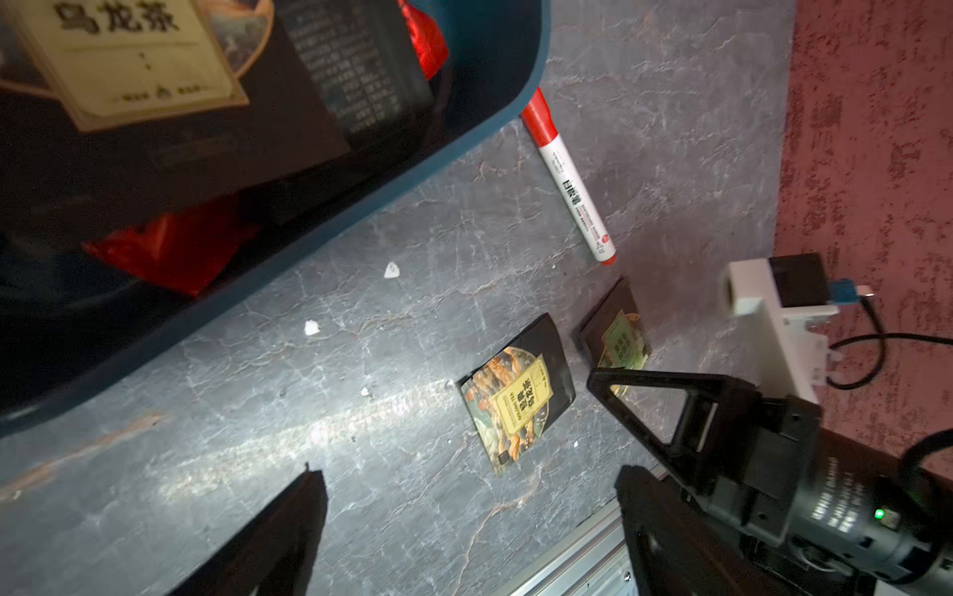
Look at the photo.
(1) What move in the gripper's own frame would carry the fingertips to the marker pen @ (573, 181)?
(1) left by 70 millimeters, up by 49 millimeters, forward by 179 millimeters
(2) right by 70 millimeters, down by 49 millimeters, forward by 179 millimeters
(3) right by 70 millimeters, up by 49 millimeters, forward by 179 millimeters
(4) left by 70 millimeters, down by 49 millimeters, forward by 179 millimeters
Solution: (3) right by 70 millimeters, up by 49 millimeters, forward by 179 millimeters
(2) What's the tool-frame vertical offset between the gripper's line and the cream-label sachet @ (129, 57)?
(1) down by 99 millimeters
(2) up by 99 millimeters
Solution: (2) up by 99 millimeters
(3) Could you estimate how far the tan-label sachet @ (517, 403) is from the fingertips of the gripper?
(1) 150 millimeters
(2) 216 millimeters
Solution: (1) 150 millimeters
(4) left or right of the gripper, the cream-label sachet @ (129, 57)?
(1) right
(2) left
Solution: (2) left
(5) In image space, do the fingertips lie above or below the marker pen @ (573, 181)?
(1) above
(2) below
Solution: (2) below
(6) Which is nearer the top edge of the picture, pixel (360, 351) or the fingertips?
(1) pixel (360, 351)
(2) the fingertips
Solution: (1) pixel (360, 351)
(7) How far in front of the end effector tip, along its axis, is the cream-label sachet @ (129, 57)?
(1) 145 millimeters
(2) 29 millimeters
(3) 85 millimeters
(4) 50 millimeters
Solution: (2) 29 millimeters
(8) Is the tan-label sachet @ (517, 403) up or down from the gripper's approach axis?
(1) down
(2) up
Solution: (1) down
